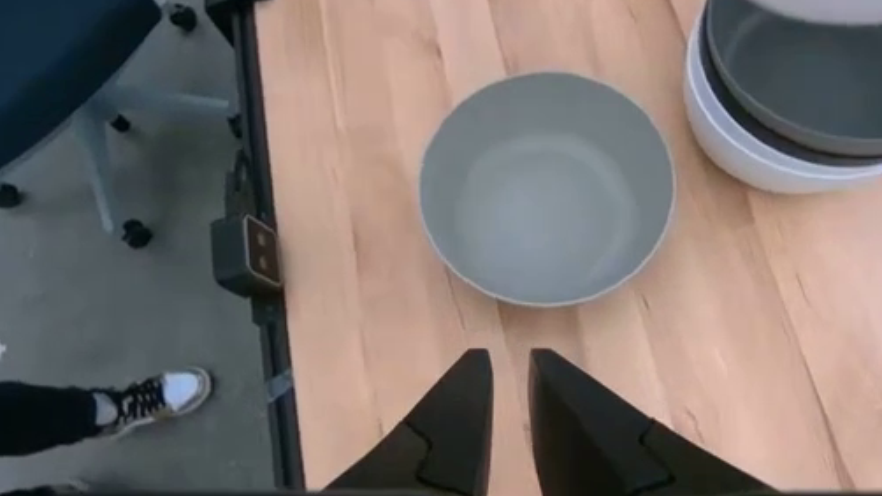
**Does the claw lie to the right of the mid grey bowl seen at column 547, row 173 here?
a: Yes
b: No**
b

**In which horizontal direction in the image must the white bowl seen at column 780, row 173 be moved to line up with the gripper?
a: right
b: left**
b

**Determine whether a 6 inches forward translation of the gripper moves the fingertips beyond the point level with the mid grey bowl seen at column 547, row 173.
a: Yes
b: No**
b

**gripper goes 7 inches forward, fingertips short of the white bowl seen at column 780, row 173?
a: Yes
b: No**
a

